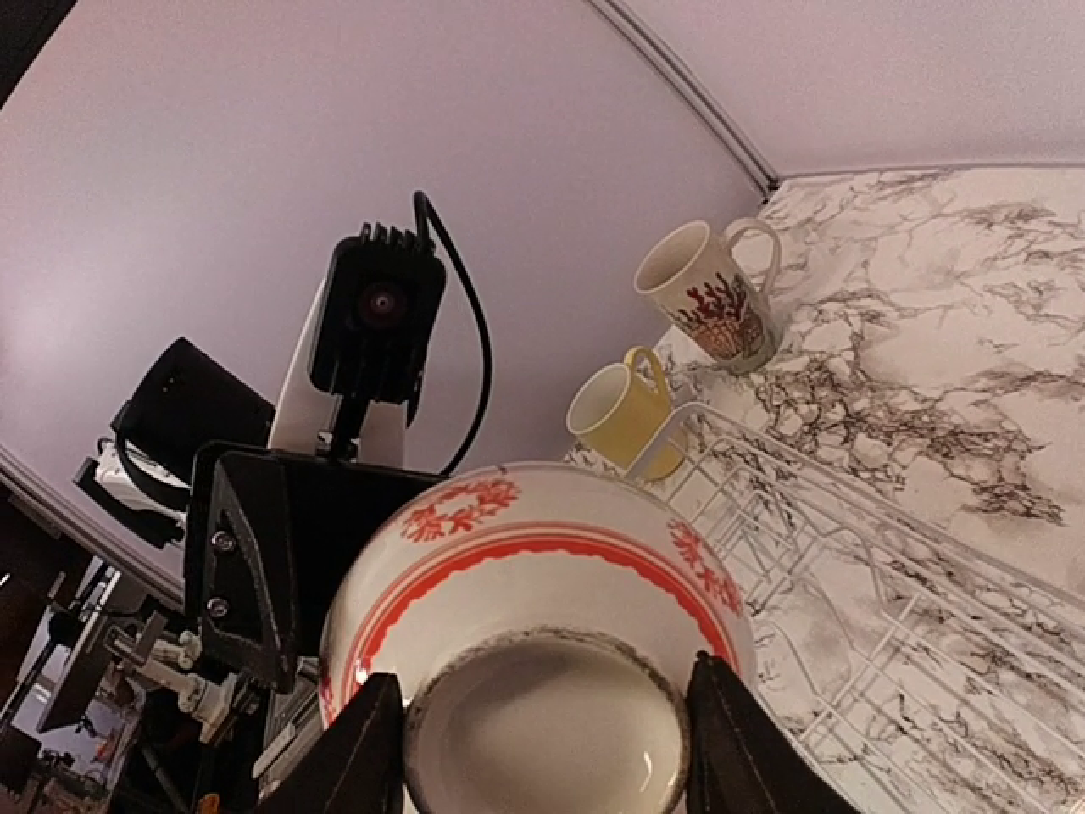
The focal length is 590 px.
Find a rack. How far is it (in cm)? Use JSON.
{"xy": [882, 579], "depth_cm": 31.4}
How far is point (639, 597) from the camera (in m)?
0.103
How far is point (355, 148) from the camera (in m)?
0.653
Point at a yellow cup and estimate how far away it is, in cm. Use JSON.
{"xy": [626, 412], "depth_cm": 51.2}
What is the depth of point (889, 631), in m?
0.288
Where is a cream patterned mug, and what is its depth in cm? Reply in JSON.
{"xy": [712, 294], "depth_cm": 49.7}
